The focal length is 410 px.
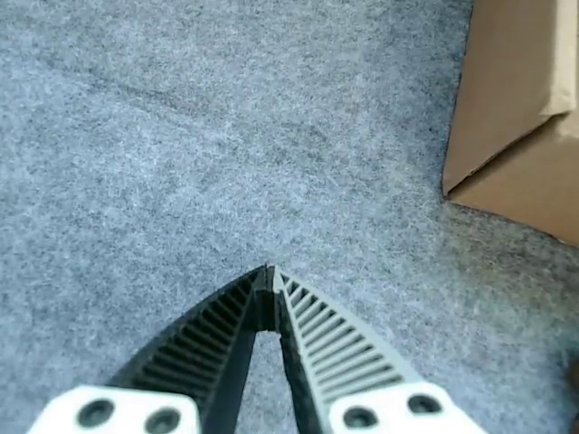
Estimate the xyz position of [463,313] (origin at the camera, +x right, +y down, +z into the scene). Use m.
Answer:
(0.067, 0.037, 0.156)

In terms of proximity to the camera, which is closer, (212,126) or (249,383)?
(249,383)

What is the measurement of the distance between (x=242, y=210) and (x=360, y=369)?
8.7 cm

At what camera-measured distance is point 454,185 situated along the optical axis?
159 millimetres

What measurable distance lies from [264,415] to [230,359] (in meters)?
0.062

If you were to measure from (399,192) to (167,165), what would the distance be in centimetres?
9.5

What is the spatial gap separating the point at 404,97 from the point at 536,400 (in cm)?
13.2

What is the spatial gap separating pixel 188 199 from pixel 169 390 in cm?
8.9

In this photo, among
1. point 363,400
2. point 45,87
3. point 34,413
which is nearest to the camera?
point 363,400

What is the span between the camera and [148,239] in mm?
152

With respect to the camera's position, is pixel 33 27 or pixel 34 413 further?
pixel 33 27

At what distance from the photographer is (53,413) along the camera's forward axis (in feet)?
0.229

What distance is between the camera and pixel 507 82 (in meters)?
0.137

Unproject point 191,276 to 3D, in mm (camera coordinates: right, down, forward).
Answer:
(-36, 22, 150)

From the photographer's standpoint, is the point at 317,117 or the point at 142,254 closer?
the point at 142,254

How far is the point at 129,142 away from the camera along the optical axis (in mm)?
164

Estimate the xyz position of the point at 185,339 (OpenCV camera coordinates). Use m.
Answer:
(-0.024, 0.028, 0.093)

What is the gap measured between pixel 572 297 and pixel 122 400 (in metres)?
0.168

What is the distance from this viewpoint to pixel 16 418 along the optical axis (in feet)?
0.437

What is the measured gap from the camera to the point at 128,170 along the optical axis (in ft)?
0.524

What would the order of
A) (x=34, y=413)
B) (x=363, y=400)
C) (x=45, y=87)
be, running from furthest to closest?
(x=45, y=87) > (x=34, y=413) > (x=363, y=400)

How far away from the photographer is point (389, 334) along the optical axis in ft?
0.495

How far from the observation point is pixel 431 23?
0.646ft
